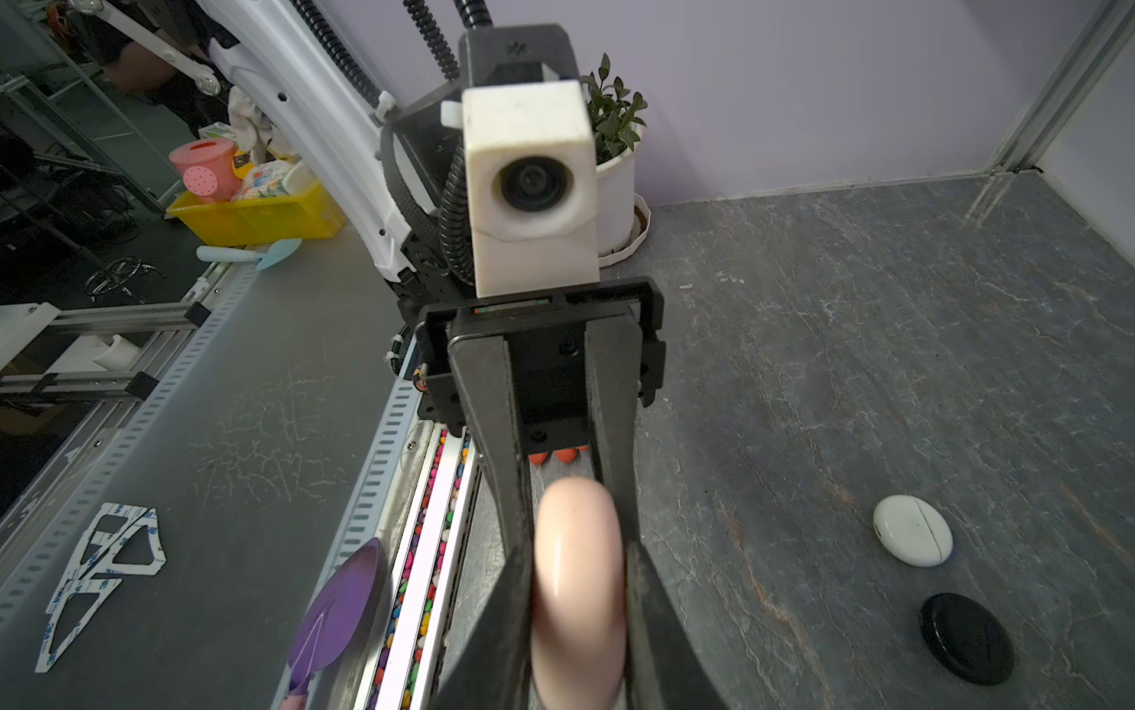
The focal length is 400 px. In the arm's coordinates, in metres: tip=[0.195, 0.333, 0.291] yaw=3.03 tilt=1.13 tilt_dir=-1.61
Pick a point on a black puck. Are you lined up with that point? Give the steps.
Black puck: pixel (963, 632)
Where the gripper would land if lowered vertically: (569, 568)
Offset right in the image ≈ 0.235 m
Offset up in the image ≈ -0.002 m
Image right, in the arm's axes = (cos(yaw), sin(yaw)) = (cos(3.03), sin(3.03)) = (-0.994, 0.111)
Image up, in the arm's axes = (-sin(yaw), cos(yaw)) = (-0.111, -0.994)
Move = offset right × image right + offset up × image up = 0.235 × (-0.994, 0.111) + (-0.002) × (-0.111, -0.994) = (-0.233, 0.028) m
New position = tip + move = (0.195, 0.333) + (-0.233, 0.028) = (-0.038, 0.361) m
Length of the move = √((-0.233)² + 0.028²) = 0.235 m
Lined up (within 0.02 m)? 0.235 ≥ 0.02, so no
